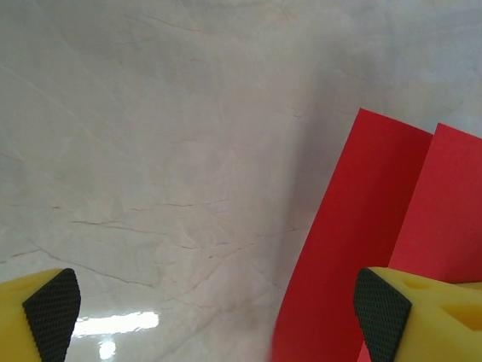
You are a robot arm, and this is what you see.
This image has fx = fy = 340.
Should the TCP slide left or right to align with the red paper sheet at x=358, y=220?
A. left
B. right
B.
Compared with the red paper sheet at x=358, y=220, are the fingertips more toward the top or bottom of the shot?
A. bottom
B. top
A.
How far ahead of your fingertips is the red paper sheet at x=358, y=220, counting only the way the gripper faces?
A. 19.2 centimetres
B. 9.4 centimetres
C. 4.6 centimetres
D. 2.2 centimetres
B.
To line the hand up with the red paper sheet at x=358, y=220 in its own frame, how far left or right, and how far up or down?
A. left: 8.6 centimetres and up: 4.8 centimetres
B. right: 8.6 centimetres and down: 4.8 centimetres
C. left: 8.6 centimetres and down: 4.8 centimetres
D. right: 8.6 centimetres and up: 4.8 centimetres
B.
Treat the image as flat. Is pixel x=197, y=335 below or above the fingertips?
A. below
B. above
A.
